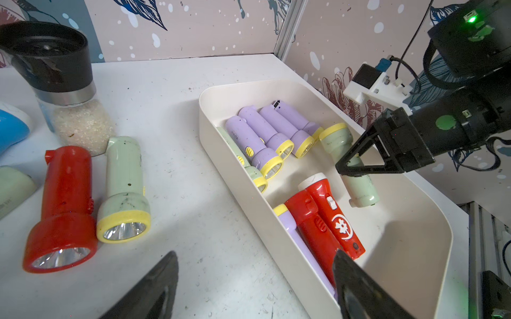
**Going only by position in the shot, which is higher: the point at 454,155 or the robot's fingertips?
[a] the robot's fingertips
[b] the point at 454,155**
b

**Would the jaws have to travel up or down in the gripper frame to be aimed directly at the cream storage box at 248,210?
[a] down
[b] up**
a

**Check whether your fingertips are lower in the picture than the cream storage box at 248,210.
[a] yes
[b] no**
a

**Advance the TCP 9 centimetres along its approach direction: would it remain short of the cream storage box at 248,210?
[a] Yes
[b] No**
a

